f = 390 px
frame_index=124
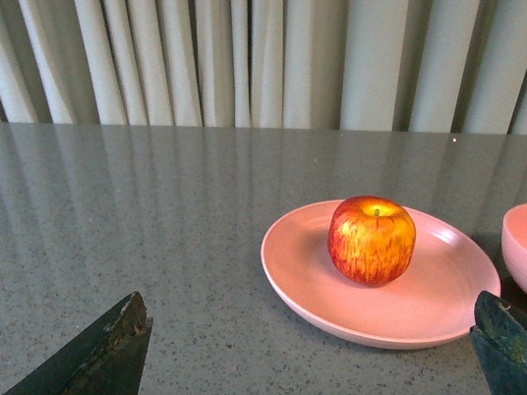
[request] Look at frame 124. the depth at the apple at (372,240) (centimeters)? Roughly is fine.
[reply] 30
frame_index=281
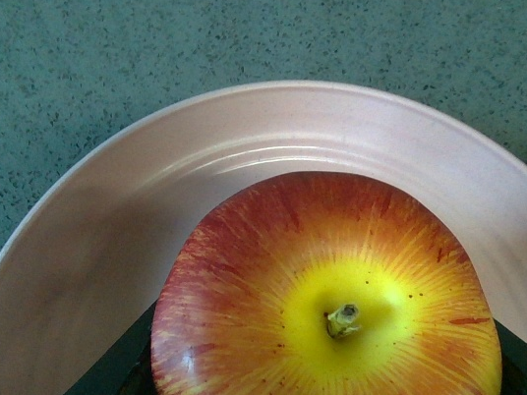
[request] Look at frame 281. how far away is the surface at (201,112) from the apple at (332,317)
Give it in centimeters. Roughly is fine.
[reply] 10
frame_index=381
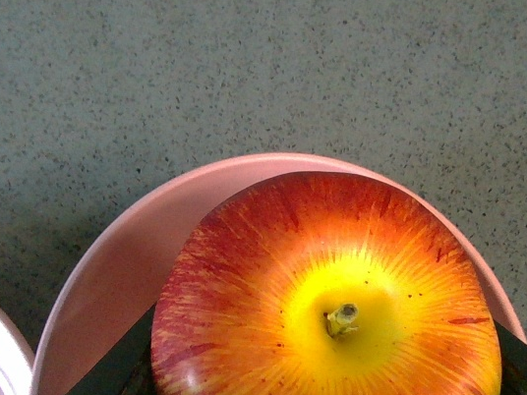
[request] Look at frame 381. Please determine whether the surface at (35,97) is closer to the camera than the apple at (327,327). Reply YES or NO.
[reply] NO
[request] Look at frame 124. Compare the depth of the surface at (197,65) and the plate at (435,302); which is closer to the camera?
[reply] plate at (435,302)
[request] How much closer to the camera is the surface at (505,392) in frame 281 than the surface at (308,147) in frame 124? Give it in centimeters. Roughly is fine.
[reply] 59
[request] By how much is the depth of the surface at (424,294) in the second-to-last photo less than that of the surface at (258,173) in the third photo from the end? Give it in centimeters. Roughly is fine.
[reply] 49
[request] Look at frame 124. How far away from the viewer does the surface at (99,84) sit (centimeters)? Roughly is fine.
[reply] 71
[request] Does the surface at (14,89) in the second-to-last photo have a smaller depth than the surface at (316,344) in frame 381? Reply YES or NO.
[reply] NO
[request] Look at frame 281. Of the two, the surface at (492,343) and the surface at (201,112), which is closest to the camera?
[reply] surface at (492,343)
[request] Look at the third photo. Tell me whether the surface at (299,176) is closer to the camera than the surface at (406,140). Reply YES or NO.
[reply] YES
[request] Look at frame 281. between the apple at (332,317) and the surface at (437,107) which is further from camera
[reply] surface at (437,107)
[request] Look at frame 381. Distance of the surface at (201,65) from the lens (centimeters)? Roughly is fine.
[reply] 23
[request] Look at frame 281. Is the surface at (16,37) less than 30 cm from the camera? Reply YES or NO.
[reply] YES
